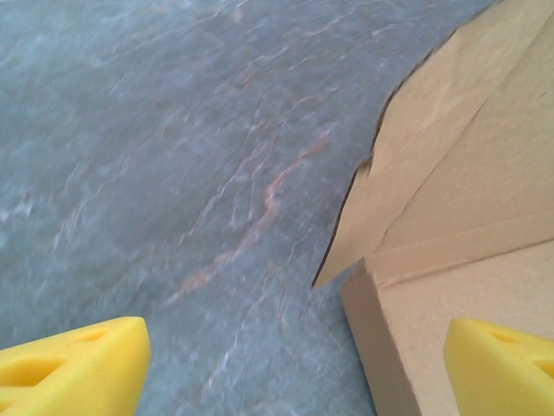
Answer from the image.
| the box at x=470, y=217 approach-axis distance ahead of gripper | 103mm |
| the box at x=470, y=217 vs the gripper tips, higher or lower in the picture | higher |
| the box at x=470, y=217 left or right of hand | right |
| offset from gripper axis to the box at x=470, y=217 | 91mm to the right, 23mm down |
